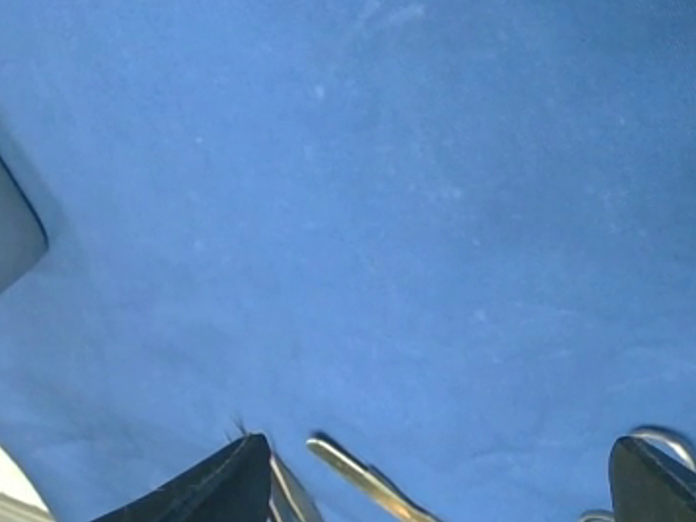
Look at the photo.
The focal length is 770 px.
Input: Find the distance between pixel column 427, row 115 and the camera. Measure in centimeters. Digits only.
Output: 20.3
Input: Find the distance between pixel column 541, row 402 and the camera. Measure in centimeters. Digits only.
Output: 24.8
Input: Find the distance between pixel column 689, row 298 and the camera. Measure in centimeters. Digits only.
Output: 19.2
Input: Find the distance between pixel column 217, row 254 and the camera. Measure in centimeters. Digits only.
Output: 29.3
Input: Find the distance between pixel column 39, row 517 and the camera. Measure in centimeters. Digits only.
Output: 76.7
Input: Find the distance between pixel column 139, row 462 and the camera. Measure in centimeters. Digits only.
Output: 48.3
